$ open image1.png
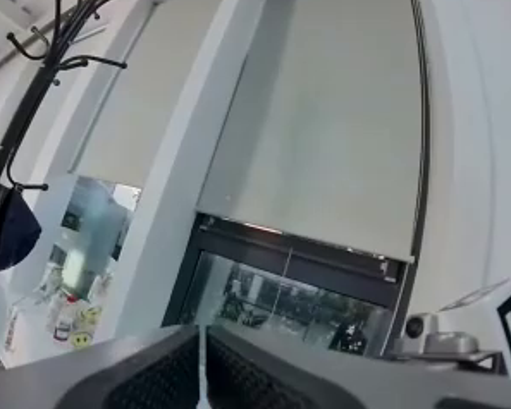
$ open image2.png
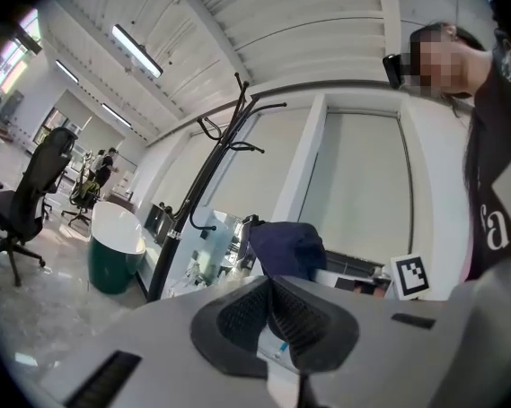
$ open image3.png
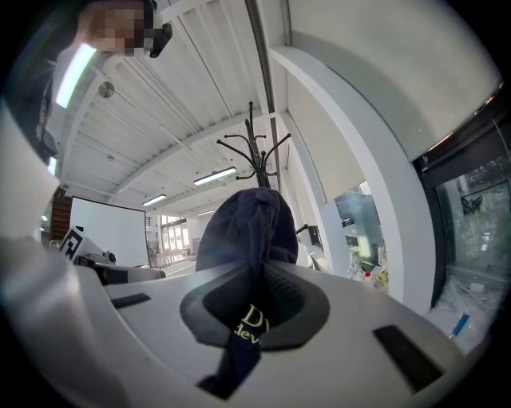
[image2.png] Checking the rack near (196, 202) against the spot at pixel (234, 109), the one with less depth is the rack near (196, 202).
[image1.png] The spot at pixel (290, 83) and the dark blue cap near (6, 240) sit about 112.2 cm from each other.
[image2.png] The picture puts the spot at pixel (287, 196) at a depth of 78.9 cm.
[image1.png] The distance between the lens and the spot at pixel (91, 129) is 129.4 cm.
